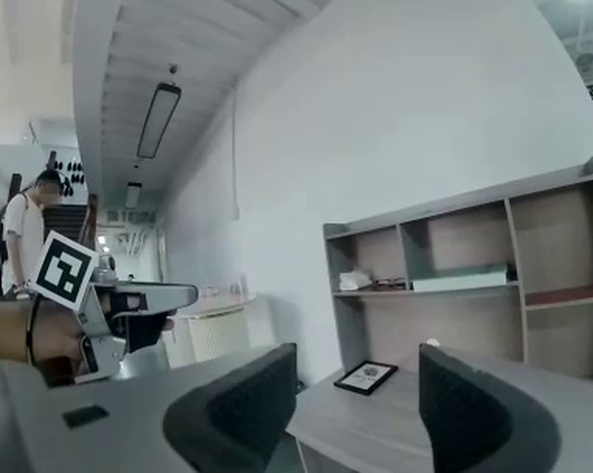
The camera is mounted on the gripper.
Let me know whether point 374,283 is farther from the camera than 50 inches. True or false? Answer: False.
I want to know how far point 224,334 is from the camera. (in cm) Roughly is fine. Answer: The depth is 107 centimetres.
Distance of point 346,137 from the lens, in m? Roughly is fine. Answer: Its depth is about 0.95 metres.
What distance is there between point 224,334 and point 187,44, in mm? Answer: Close to 2016 millimetres.
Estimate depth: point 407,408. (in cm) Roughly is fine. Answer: Roughly 52 centimetres.
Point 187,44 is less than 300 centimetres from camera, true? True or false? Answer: True.
